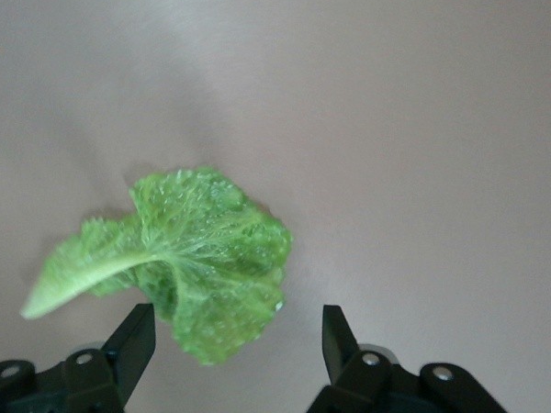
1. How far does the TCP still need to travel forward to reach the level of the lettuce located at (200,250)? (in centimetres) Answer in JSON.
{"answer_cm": 7.8}
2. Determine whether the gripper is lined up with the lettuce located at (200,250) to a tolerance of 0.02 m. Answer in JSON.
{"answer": false}
